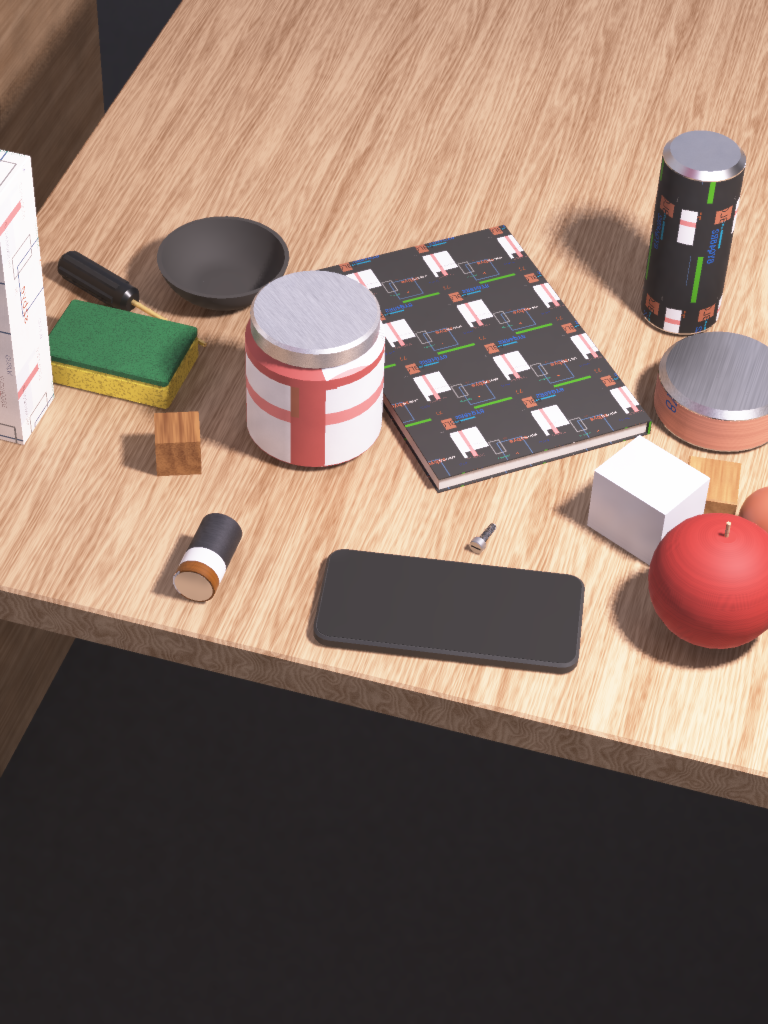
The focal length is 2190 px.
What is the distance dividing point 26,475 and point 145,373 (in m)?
0.10

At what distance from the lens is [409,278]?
58.53 inches

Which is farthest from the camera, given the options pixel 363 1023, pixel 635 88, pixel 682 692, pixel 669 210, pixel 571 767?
pixel 571 767

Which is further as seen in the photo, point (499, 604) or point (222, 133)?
point (222, 133)

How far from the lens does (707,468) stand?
1.35m

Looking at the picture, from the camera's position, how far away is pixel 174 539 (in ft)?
4.33

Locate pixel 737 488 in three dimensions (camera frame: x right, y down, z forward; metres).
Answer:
(0.216, -0.014, 1.338)

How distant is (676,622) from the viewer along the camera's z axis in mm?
1241

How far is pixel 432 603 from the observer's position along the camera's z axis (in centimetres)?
127.9

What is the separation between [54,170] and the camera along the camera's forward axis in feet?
6.95

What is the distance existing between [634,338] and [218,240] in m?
0.29

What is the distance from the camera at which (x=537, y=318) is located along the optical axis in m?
1.46

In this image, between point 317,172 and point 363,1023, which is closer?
point 317,172

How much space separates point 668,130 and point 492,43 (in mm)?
170

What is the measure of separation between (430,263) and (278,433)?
216 millimetres

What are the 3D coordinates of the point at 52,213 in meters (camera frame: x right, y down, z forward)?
(-0.234, -0.211, 1.546)

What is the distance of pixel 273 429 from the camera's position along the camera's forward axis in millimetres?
1350
